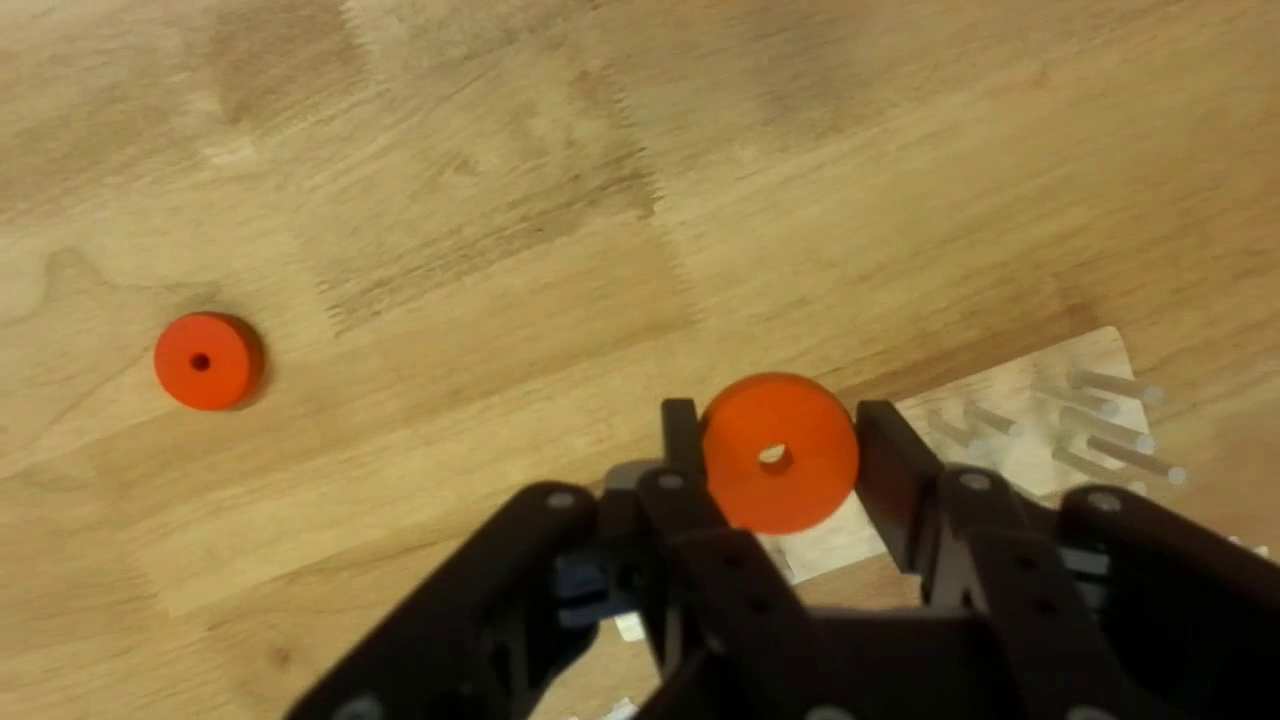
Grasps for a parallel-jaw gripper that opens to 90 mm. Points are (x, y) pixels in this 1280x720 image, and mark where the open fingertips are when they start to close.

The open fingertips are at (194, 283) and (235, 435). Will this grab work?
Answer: Yes

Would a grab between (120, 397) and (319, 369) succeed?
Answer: Yes

